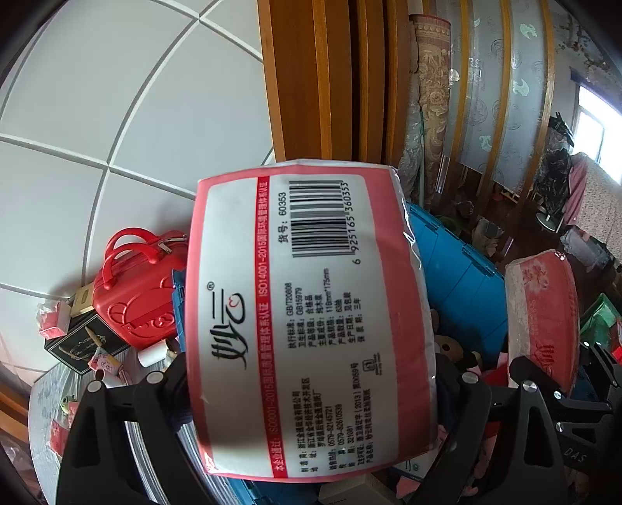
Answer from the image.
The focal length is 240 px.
> Work out how far the spot at pixel (371, 324) is from the camera's viewpoint. Use cm. Answer in a sentence.
The z-distance from the camera to the spot at pixel (371, 324) is 7.2 cm.
> how far is it the spot at pixel (294, 427) to the spot at pixel (203, 300)
Use cm. Answer in a sentence.
The spot at pixel (203, 300) lies at a distance from the spot at pixel (294, 427) of about 5.0 cm.
> distance the spot at pixel (371, 324) and the spot at pixel (174, 116)
Use cm. Answer in a sentence.
Measured point to point, the spot at pixel (371, 324) and the spot at pixel (174, 116) are 61.9 cm apart.
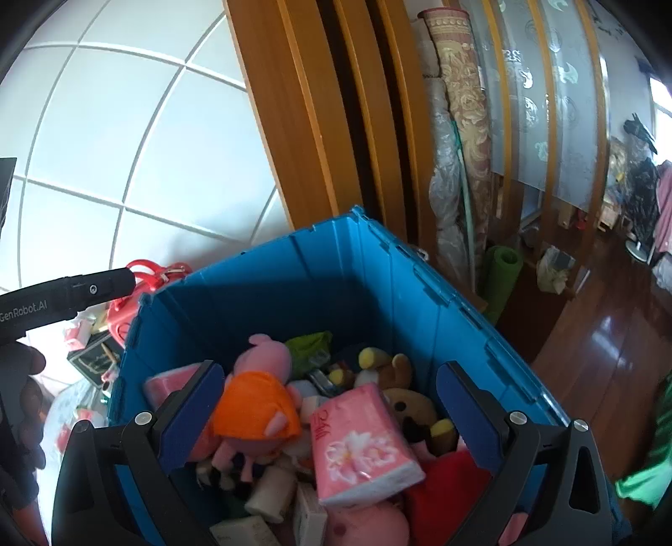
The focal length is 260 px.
> Work out how far the spot at pixel (223, 353) is from the camera's viewpoint. Use cm. Answer in a sentence.
The z-distance from the camera to the spot at pixel (223, 353) is 47.2 cm.
> how far is it the spot at pixel (426, 76) to the spot at pixel (405, 291)
Use cm. Answer in a sentence.
The spot at pixel (405, 291) lies at a distance from the spot at pixel (426, 76) of about 76.2 cm.
> distance the spot at pixel (223, 353) and the spot at pixel (268, 394)
Use cm. Answer in a sentence.
Measured point to point, the spot at pixel (223, 353) and the spot at pixel (268, 394) are 23.4 cm apart.
